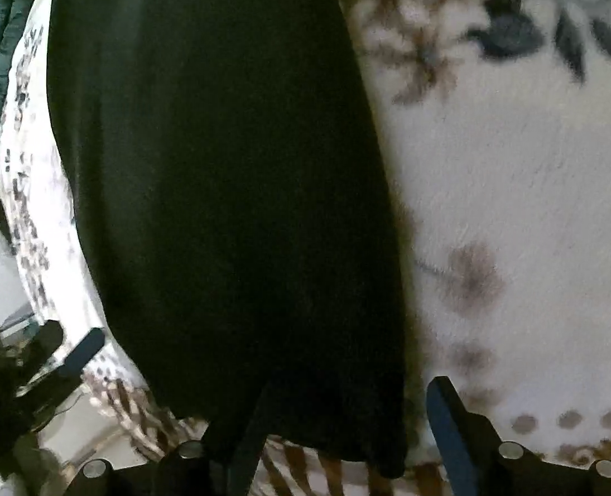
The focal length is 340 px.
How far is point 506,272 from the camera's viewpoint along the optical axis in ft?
0.38

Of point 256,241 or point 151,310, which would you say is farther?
point 151,310

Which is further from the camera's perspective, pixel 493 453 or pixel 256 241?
pixel 256 241

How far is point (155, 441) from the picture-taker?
0.37 metres

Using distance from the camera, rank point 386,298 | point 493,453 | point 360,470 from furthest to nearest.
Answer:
1. point 360,470
2. point 386,298
3. point 493,453

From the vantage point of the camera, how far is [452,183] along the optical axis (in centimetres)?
12.0

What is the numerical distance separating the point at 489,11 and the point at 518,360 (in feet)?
0.47

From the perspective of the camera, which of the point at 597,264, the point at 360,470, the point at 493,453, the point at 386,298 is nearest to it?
the point at 493,453

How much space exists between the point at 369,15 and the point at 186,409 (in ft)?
0.92

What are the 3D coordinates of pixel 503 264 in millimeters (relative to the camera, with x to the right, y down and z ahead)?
(75, 5, 115)

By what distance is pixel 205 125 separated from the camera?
0.16 m

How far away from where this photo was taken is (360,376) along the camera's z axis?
14.8 cm

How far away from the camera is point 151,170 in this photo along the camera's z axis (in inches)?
7.70

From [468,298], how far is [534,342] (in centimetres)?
3.5

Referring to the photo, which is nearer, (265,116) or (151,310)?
(265,116)

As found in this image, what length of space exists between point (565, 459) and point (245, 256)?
0.20 meters

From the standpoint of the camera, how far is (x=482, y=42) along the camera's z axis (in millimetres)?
97

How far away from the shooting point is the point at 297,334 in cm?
16.4

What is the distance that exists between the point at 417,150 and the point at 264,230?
75mm

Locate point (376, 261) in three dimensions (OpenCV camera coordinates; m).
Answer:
(0.029, 0.005, 0.137)

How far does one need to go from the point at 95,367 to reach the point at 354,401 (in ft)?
1.38

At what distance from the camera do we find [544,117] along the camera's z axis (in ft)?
0.30

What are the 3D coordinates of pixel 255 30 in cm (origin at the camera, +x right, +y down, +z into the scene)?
(-2.7, -10.1, 13.6)
